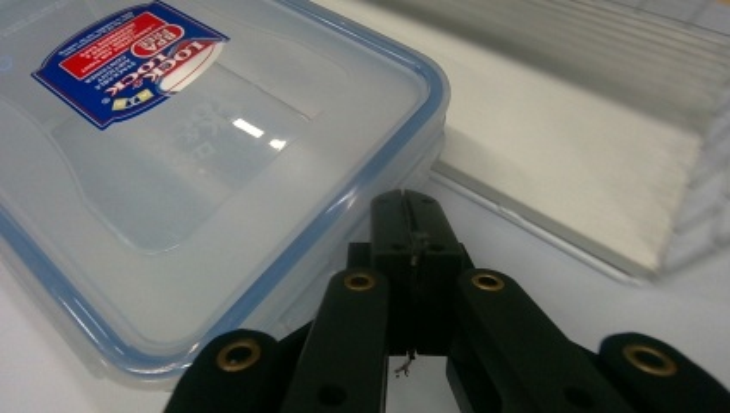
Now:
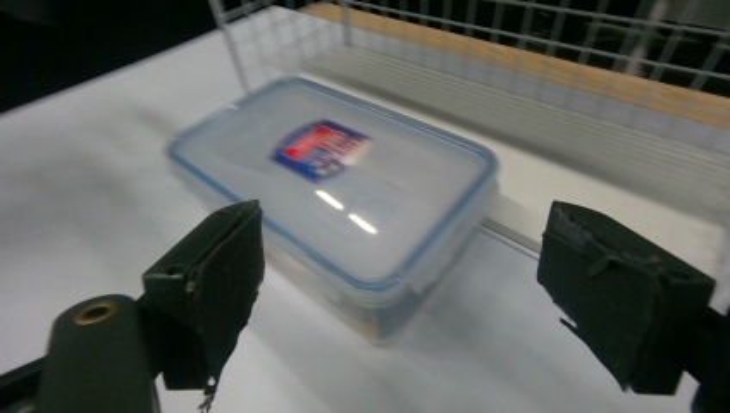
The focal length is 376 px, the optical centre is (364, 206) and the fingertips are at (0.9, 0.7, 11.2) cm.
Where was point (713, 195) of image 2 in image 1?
[693, 91]
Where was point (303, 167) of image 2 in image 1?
[90, 94]
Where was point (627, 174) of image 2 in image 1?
[585, 66]
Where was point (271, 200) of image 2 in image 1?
[13, 161]
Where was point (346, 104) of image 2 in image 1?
out of view
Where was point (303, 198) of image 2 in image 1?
[73, 157]
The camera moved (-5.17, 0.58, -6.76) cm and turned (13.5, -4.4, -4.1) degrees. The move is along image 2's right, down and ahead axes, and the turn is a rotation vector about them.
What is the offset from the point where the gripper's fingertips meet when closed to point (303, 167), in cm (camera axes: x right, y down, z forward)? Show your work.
Match in image 1: (90, 94)
Lens distortion: small
Corrected for the turn = (90, 94) rotated by (-13.5, 4.4, 4.1) degrees = (147, 172)
Parallax in x = 147 - 303 = -156 px
Pixels from centre = 147 - 364 = -217 px
Depth = (focal length * move right - pixels from centre * move ahead) / parallax = (376 * (-5.17) - (-217) * (-6.76)) / (-156) = (-1943.92 - 1466.92) / (-156) = -3410.84 / (-156) = 21.9 cm
Right of the camera = (x - centre x) * depth / focal length = (303 - 364) * 21.9 / 376 = -3.6 cm
Down from the camera = (y - centre y) * depth / focal length = (167 - 206) * 21.9 / 376 = -2.3 cm
From the fingertips = (right, down, depth) - fingertips = (-3.6, -2.3, 21.9) - (0.9, 0.7, 11.2) = (-4.5, -3.0, 10.7) cm
Between the fingers? no
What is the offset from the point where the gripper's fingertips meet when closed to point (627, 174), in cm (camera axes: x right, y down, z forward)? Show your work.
Match in image 1: (585, 66)
Lens distortion: small
Corrected for the turn = (585, 66) rotated by (-13.5, 4.4, 4.1) degrees = (619, 173)
Parallax in x = 619 - 627 = -8 px, too small to triangulate
Estimated depth ≈ 27.1 cm
Right of the camera ≈ 19.2 cm
Down from the camera ≈ -2.3 cm
From the fingertips = (right, down, depth) - fingertips = (19.2, -2.3, 27.1) - (0.9, 0.7, 11.2) = (18.3, -3.0, 15.9) cm
Between the fingers? no
